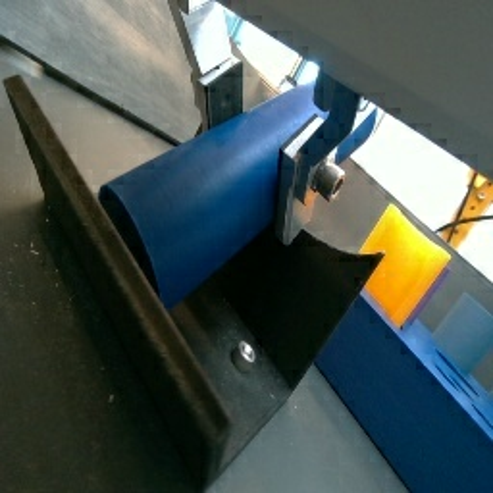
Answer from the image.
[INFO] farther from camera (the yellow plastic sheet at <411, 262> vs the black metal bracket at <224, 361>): yellow plastic sheet
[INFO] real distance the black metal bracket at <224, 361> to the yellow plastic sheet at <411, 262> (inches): 6.2
